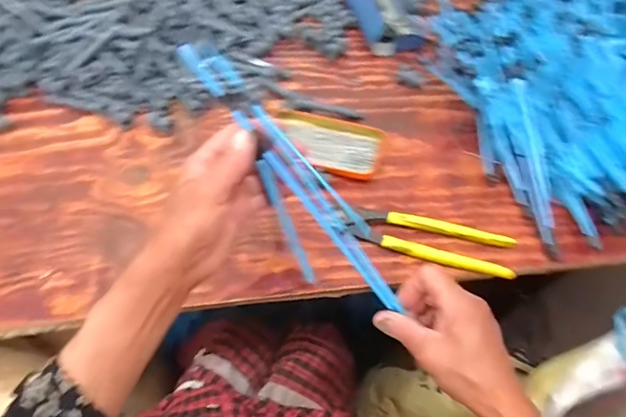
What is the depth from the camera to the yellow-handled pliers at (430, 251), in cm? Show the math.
Edges: (348, 230), (513, 270)
Actual size across the line of sight: about 18.7 cm
Apparent size = sqrt((513 - 348)^2 + (270 - 230)^2) = 170 px
Focal length: about 440 px
Depth = focal length * actual size / apparent size = 440 * 18.7 / 170 = 48.4 cm
